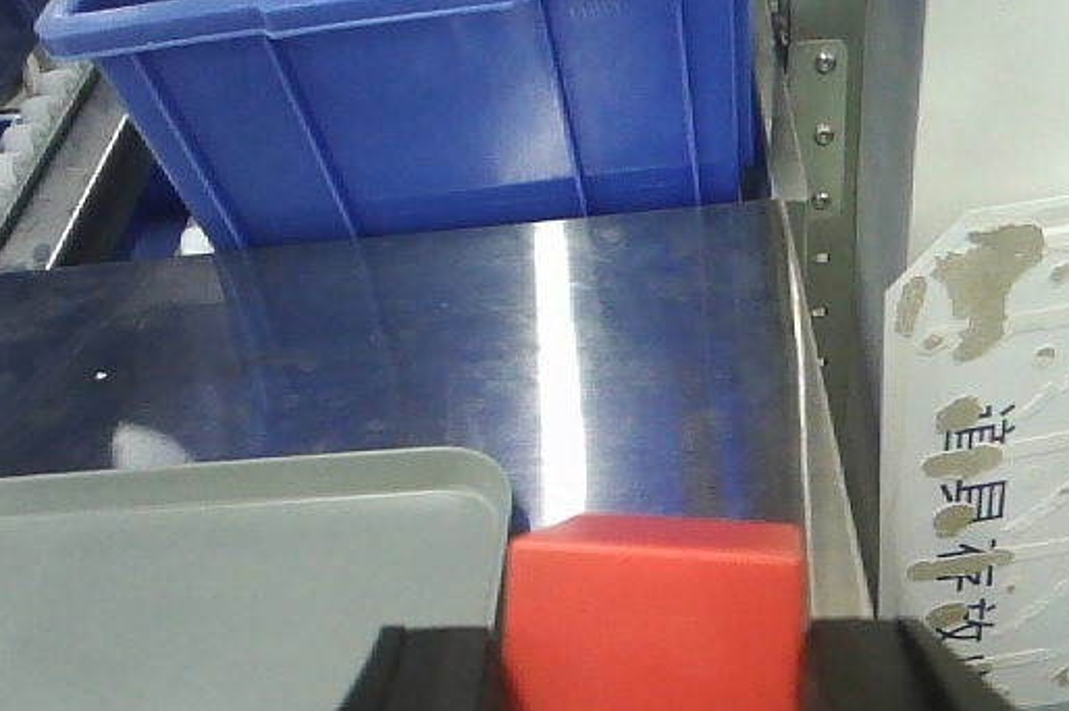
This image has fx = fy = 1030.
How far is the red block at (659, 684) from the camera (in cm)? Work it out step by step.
Physical size ≈ 3.1 cm
Opposite edges: (510, 678), (796, 691)
Apparent size = sqrt((796 - 510)^2 + (691 - 678)^2) = 286 px
Distance = focal length * physical size / apparent size = 1030 * 3.1 / 286 = 11.2 cm
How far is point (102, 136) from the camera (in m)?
0.735
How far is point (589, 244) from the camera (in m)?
0.559
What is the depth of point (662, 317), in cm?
50.5
